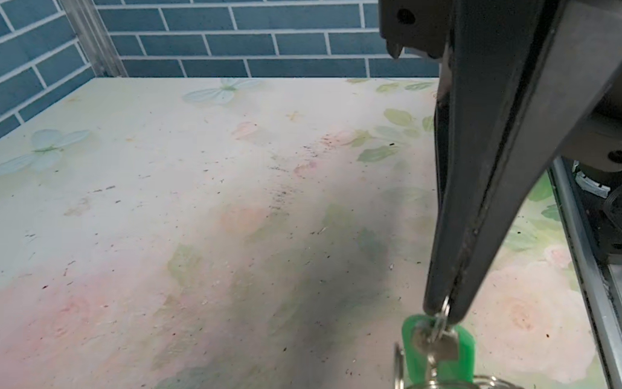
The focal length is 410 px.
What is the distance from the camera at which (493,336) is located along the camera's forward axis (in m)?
0.270

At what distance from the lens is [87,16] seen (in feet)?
2.554

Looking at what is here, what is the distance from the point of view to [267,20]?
698mm

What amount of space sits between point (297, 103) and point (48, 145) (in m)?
0.324

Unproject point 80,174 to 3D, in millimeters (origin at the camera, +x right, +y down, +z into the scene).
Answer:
(-260, -22, 543)

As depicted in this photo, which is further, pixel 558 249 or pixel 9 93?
pixel 9 93

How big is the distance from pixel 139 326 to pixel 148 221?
12.4 cm

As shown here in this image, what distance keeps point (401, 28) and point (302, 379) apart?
235 millimetres

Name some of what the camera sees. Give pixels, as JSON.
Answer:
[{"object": "green tag", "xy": [438, 356]}]

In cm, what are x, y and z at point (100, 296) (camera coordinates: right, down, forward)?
(-16.8, 7.9, 38.2)

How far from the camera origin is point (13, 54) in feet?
2.292

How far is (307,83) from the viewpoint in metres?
0.647

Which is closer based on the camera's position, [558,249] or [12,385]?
[558,249]

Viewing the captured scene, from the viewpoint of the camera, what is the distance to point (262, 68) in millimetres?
755

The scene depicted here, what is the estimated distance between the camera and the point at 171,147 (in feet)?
1.827

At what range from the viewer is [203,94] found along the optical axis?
670mm

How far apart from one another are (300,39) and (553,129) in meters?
0.669

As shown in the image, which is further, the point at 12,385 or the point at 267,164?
the point at 267,164
